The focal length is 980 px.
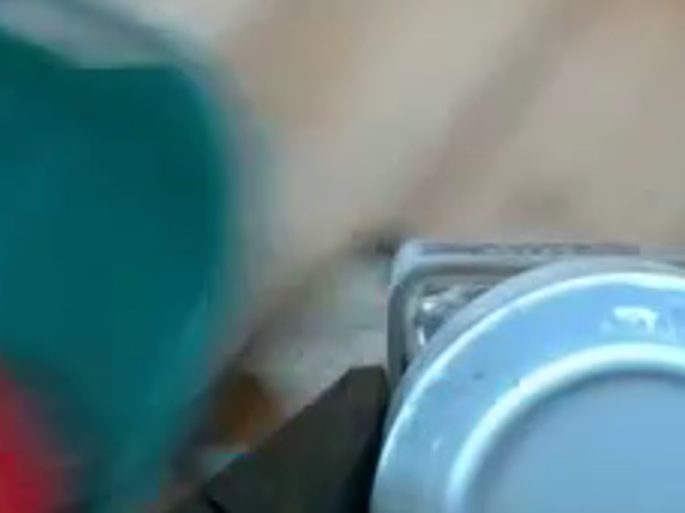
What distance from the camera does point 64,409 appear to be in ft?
1.295

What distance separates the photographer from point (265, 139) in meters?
0.414

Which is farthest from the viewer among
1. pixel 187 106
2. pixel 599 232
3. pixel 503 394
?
pixel 599 232

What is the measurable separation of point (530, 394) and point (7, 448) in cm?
27.0

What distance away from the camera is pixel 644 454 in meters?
0.078

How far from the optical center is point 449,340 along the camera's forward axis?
0.274ft

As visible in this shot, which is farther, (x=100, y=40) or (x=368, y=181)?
(x=368, y=181)

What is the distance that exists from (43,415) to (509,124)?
8.56 inches

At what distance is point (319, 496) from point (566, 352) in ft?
0.076

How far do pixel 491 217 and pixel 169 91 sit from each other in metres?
0.150

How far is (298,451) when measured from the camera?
85 mm

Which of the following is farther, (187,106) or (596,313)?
(187,106)

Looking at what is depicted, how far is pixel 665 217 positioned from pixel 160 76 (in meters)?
0.215

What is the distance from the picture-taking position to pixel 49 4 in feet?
1.021

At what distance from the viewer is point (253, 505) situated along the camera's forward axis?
0.074 m

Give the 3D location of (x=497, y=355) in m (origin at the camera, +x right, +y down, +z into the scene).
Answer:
(0.013, 0.008, 0.080)

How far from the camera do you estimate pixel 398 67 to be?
1.365 ft

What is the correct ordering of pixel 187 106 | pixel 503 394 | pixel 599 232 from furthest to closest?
1. pixel 599 232
2. pixel 187 106
3. pixel 503 394

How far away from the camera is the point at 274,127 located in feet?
1.360

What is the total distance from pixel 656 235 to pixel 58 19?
0.242 metres

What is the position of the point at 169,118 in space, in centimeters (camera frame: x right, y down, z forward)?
(-5.5, -4.6, 33.3)

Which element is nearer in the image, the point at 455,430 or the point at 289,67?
the point at 455,430

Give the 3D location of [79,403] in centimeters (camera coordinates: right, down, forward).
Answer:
(-9.8, 5.6, 39.4)
